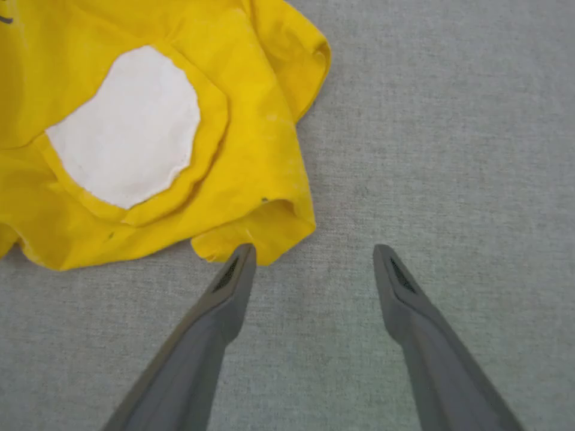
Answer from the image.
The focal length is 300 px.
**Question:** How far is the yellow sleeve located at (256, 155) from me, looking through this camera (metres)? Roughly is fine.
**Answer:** Depth: 0.11 m.

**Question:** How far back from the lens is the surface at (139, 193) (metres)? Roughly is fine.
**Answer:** I'd say 0.12 m.

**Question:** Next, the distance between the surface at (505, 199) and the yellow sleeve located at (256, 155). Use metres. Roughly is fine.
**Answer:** Close to 0.11 m.

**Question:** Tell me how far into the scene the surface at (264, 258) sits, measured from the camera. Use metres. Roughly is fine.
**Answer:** Close to 0.12 m.

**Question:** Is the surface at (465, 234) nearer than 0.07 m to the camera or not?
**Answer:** no

